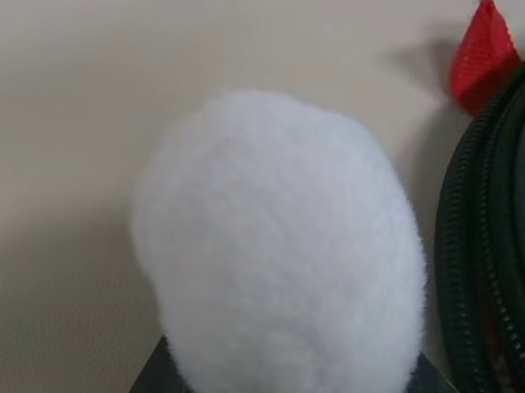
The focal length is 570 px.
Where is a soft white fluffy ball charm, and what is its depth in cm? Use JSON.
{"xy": [275, 320], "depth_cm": 5.6}
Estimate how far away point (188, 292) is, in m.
0.061
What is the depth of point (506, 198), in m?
0.109
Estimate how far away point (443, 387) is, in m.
0.072
